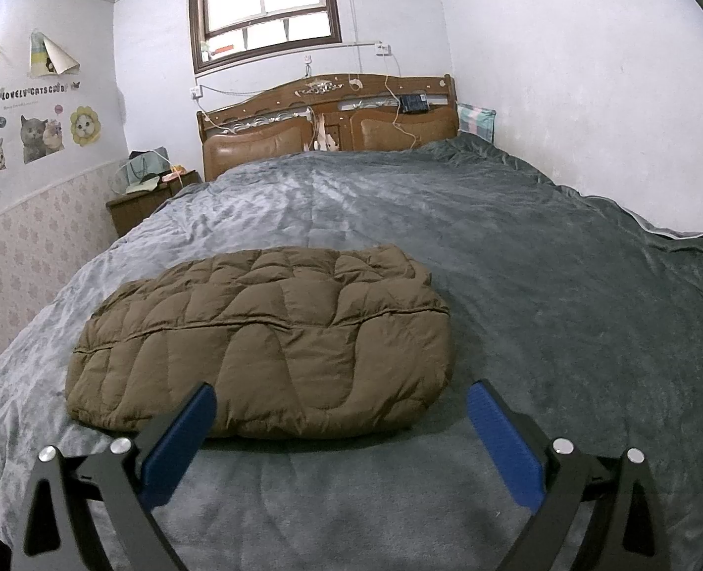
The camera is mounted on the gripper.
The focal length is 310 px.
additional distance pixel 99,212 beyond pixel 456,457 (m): 1.4
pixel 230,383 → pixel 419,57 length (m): 2.4
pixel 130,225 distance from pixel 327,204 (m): 1.8
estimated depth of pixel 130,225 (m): 1.8
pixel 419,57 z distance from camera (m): 1.8
